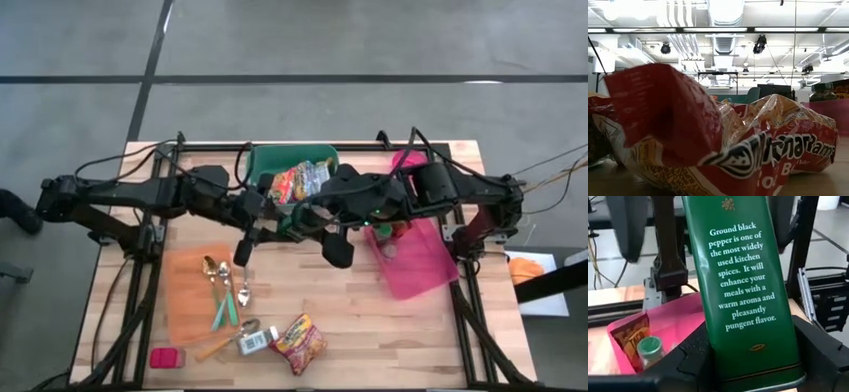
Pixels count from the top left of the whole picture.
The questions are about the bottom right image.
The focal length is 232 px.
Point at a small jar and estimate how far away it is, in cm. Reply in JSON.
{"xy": [649, 349], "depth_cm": 40.9}
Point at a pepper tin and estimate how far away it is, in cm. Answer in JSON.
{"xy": [739, 280], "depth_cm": 7.4}
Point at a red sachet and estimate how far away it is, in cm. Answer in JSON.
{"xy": [631, 336], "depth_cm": 45.7}
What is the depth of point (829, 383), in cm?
6.4
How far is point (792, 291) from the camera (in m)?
0.712
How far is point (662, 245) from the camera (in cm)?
51.3
